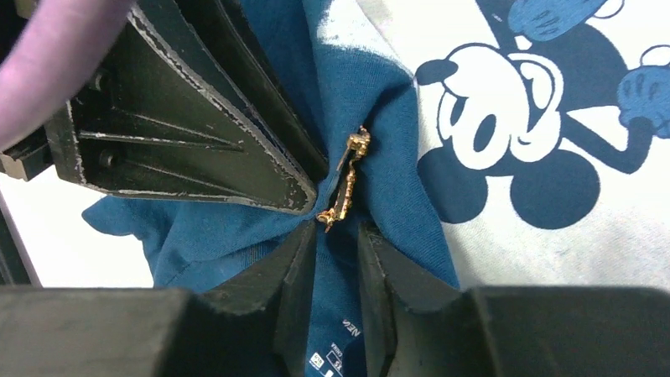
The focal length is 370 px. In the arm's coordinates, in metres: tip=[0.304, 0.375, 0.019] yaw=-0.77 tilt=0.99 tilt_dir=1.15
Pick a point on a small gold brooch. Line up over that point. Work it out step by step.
Small gold brooch: pixel (347, 176)
Spot straight below the gripper: (336, 228)
Gap right in the picture ≈ 0.009 m
Gap up in the picture ≈ 0.021 m
Picture right, in the arm's axes = (cos(yaw), sin(yaw)) = (cos(-0.77), sin(-0.77)) = (0.718, -0.696)
Picture up, in the arm's axes = (-sin(yaw), cos(yaw)) = (0.696, 0.718)
Move = gap right × picture right + gap up × picture up = 0.009 × (0.718, -0.696) + 0.021 × (0.696, 0.718) = (0.021, 0.009) m
Goal = tip + move = (0.304, 0.375) + (0.021, 0.009) = (0.325, 0.384) m
Length of the move = √(0.021² + 0.009²) = 0.023 m
Lined up before the move (within 0.02 m)? 0.023 ≥ 0.02, so no
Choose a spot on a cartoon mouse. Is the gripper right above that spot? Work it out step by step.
Cartoon mouse: pixel (510, 127)
Spot straight below the gripper: (336, 228)
Gap right in the picture ≈ 0.066 m
Gap up in the picture ≈ 0.037 m
Picture right, in the arm's axes = (cos(yaw), sin(yaw)) = (cos(-0.77), sin(-0.77)) = (0.718, -0.696)
Picture up, in the arm's axes = (-sin(yaw), cos(yaw)) = (0.696, 0.718)
Move = gap right × picture right + gap up × picture up = 0.066 × (0.718, -0.696) + 0.037 × (0.696, 0.718) = (0.073, -0.019) m
Goal = tip + move = (0.304, 0.375) + (0.073, -0.019) = (0.377, 0.356) m
Length of the move = √(0.073² + (-0.019)²) = 0.075 m
Lined up (within 0.02 m)? 0.075 ≥ 0.02, so no
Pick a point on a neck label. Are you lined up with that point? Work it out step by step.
Neck label: pixel (326, 358)
Spot straight below the gripper: (336, 228)
Gap right in the picture ≈ -0.004 m
Gap up in the picture ≈ -0.052 m
Picture right, in the arm's axes = (cos(yaw), sin(yaw)) = (cos(-0.77), sin(-0.77)) = (0.718, -0.696)
Picture up, in the arm's axes = (-sin(yaw), cos(yaw)) = (0.696, 0.718)
Move = gap right × picture right + gap up × picture up = -0.004 × (0.718, -0.696) + (-0.052) × (0.696, 0.718) = (-0.039, -0.035) m
Goal = tip + move = (0.304, 0.375) + (-0.039, -0.035) = (0.265, 0.340) m
Length of the move = √((-0.039)² + (-0.035)²) = 0.052 m
Lined up (within 0.02 m)? 0.052 ≥ 0.02, so no
